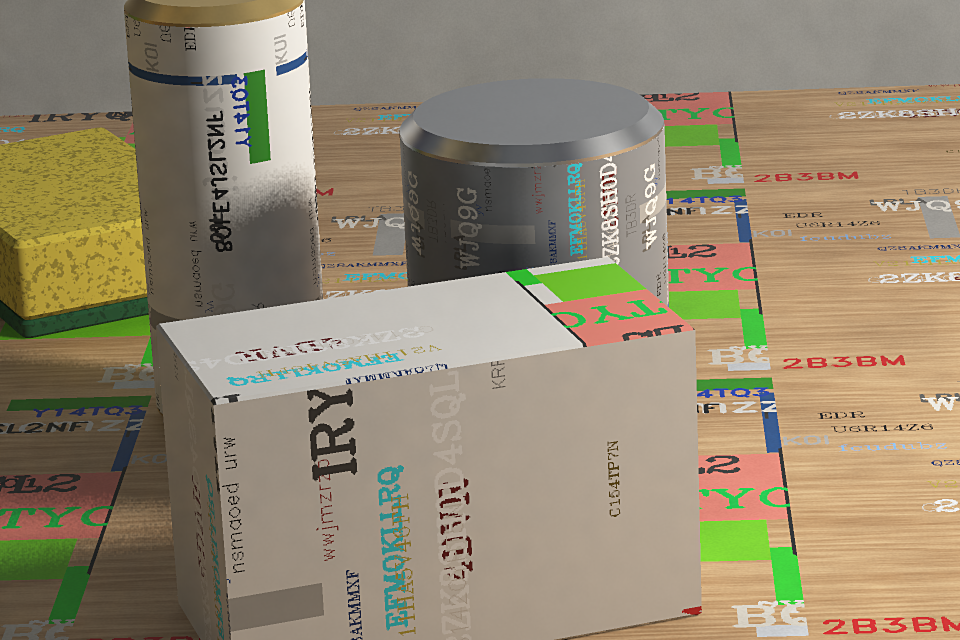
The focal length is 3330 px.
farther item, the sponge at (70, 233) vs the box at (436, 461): sponge
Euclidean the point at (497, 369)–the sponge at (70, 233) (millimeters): 299
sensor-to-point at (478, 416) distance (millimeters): 834
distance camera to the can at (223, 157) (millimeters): 971
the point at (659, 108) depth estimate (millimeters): 1318
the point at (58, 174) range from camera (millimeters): 1155
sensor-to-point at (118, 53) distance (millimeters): 1549
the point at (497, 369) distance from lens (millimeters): 832
